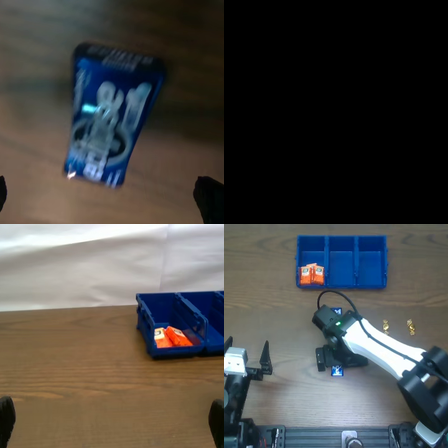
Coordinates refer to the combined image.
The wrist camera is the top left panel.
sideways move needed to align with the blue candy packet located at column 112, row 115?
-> right 0.4 cm
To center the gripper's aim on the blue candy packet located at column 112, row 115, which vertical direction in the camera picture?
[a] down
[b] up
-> [b]
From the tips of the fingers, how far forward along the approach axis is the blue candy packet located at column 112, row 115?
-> 0.7 cm
